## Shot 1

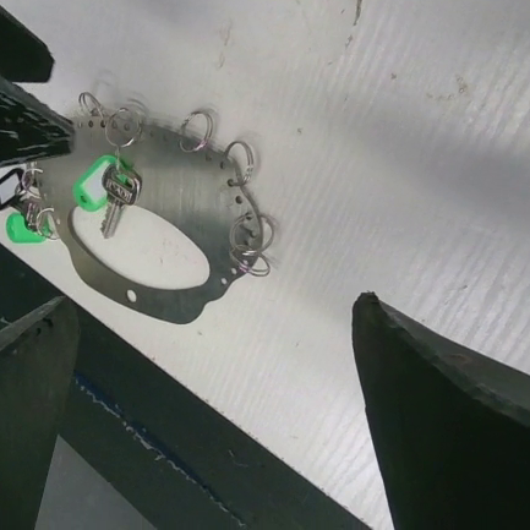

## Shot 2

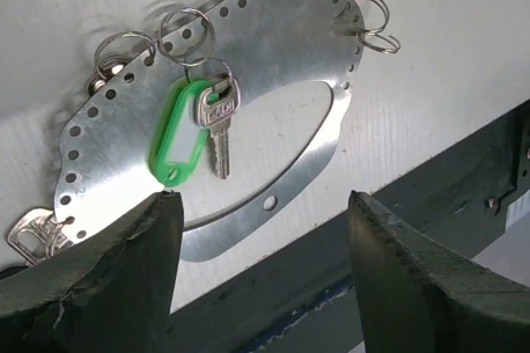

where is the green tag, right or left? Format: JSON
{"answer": "left"}
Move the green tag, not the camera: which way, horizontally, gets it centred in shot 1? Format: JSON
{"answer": "right"}
